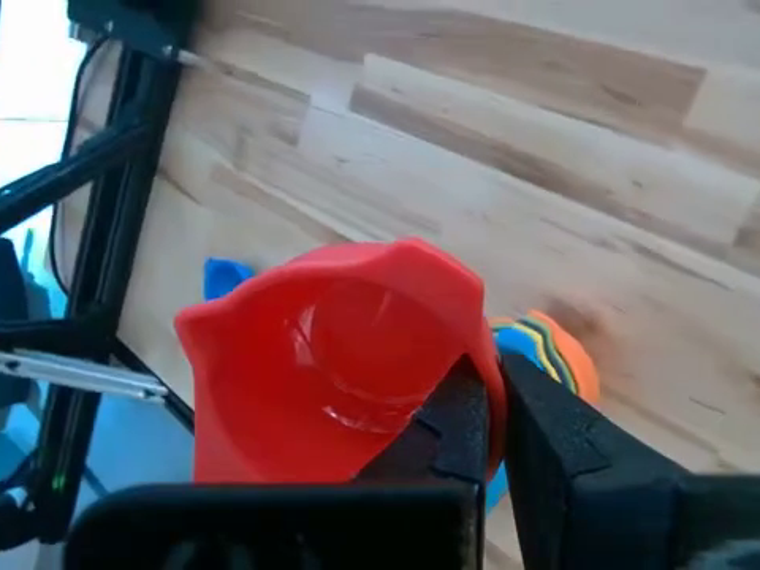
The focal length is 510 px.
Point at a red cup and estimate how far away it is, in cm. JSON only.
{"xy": [325, 349], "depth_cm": 12.4}
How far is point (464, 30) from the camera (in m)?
0.34
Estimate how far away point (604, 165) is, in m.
0.29
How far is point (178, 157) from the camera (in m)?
0.50
